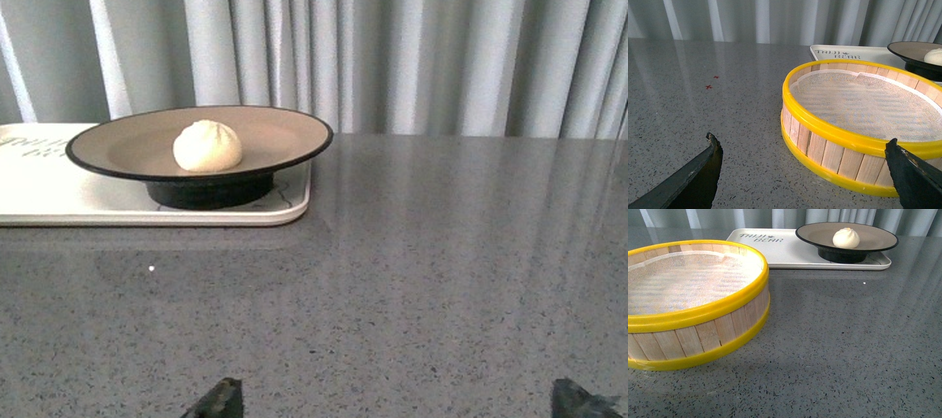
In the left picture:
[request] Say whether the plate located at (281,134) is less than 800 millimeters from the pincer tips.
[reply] yes
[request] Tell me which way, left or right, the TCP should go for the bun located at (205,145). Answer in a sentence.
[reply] Aligning the TCP with the bun located at (205,145) requires a shift to the left.
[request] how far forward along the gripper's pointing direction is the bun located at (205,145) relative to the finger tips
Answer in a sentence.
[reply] Only counting the approach direction, the bun located at (205,145) is forward of the fingertip plane by 35.4 centimeters.
